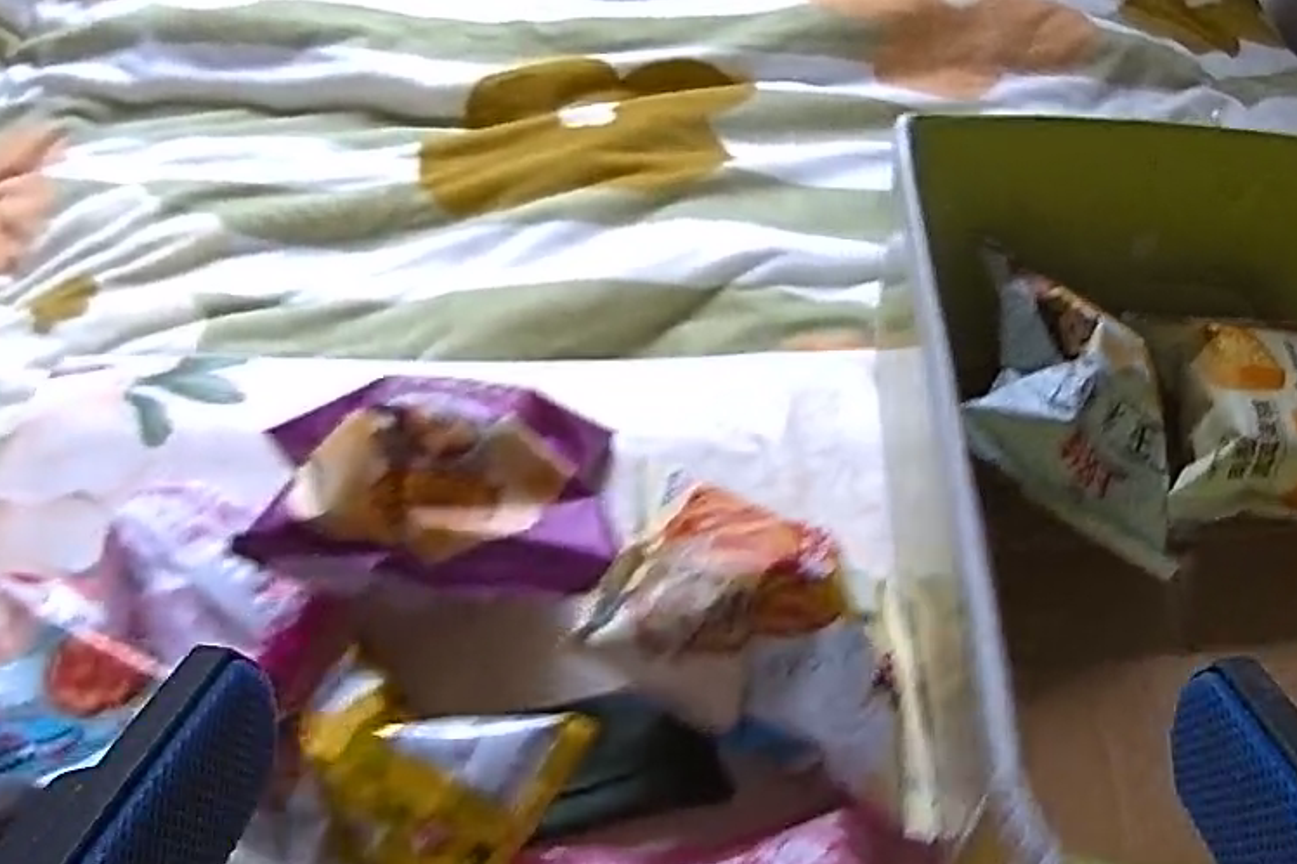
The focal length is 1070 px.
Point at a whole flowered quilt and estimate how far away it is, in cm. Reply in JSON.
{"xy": [385, 130], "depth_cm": 97.1}
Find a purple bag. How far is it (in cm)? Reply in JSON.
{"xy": [437, 495], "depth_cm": 37.5}
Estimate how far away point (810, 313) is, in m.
0.825
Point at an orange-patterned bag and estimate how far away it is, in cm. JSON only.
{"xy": [732, 599], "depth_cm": 33.2}
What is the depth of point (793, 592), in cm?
34.1
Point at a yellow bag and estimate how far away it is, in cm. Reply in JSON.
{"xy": [455, 798], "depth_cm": 31.4}
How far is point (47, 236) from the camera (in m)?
0.852
